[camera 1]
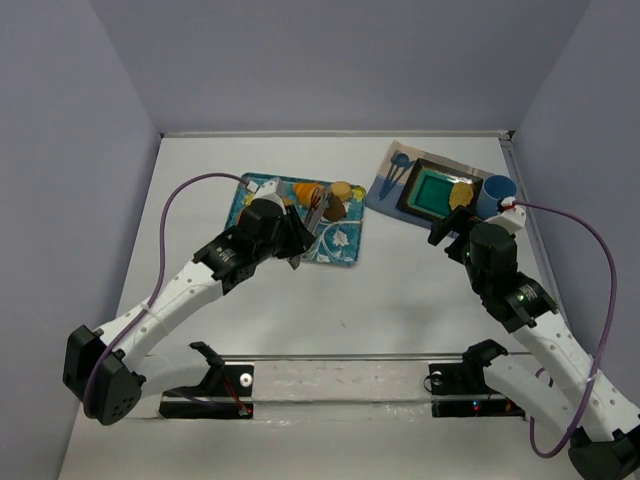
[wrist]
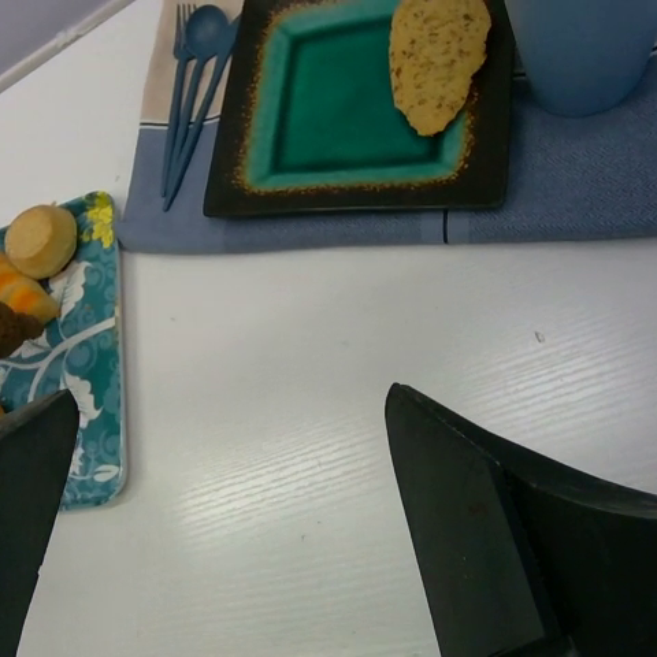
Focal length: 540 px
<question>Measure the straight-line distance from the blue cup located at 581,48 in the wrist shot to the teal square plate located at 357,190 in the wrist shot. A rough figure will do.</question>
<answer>The Euclidean distance from the blue cup located at 581,48 in the wrist shot to the teal square plate located at 357,190 in the wrist shot measures 14 cm.</answer>
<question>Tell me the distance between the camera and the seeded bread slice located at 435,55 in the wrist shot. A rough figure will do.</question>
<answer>In camera coordinates, the seeded bread slice located at 435,55 in the wrist shot has a depth of 35 cm.</answer>
